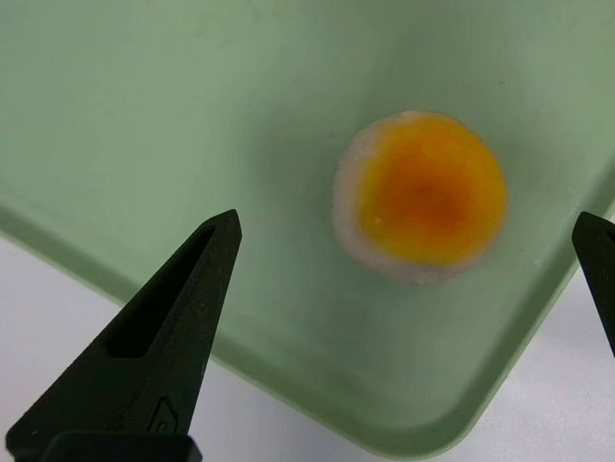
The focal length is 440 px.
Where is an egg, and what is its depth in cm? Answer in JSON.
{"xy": [419, 210], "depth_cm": 15.7}
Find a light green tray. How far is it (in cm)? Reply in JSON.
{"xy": [137, 115], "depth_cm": 19.6}
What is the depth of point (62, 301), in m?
0.213
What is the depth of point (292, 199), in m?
0.194
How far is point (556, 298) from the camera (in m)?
0.185
